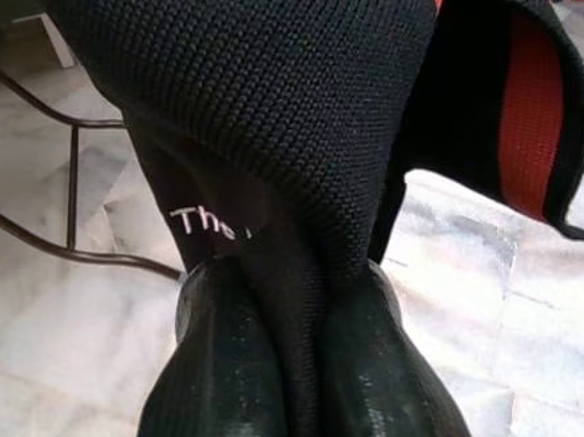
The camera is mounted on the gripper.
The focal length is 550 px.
### Find which of the surface at (385, 136) and the surface at (82, 296) lies farther from the camera.
It would be the surface at (82, 296).

### Find which of the surface at (529, 158) and the surface at (124, 74) lies farther from the camera.
It would be the surface at (529, 158).

### If you measured straight from the surface at (529, 158) to the surface at (385, 136) with a ruler, what would you get? Answer in cm.
5.9 centimetres or so.

### The surface at (140, 102) from the surface at (326, 4), distance? Answer in cm.
Looks like 2.4 centimetres.

